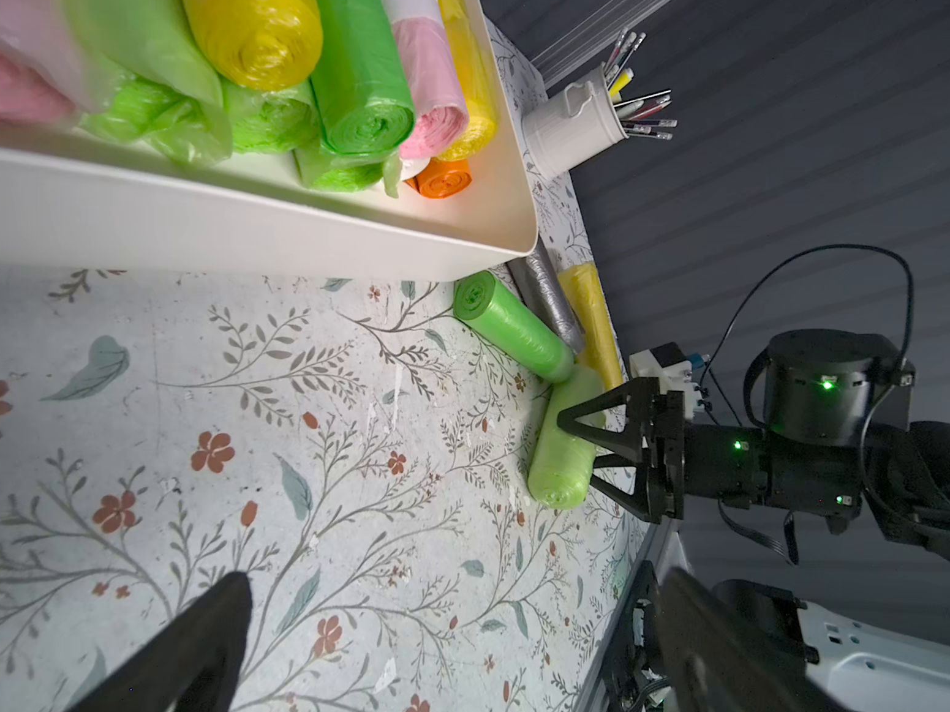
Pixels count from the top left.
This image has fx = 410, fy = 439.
claw alignment to the pink roll seen at 433,132 (m; count left and up as positive):
[0.01, 0.09]
the green roll seen at 486,305 separation from fingertips (m):
0.24
fingers to the grey roll seen at 531,270 forward along the gripper's axis (m):
0.34
the grey roll seen at 531,270 lateral side relative to the gripper:
right
